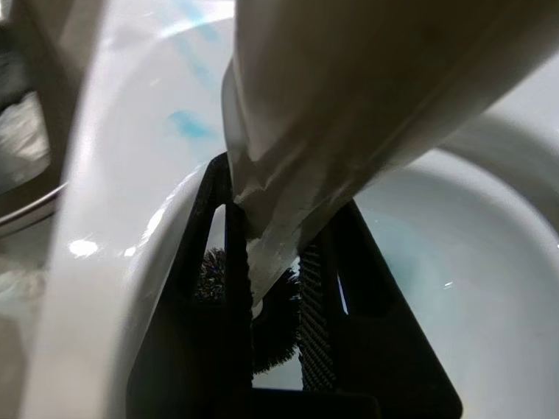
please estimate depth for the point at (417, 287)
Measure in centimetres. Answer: 40.7 cm
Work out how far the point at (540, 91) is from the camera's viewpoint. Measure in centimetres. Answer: 26.5 cm
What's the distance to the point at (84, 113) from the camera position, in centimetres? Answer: 25.5 cm
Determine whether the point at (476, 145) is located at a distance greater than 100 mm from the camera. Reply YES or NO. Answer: YES
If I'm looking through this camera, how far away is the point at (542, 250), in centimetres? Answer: 32.6 cm
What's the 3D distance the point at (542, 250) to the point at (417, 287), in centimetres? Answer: 10.6 cm
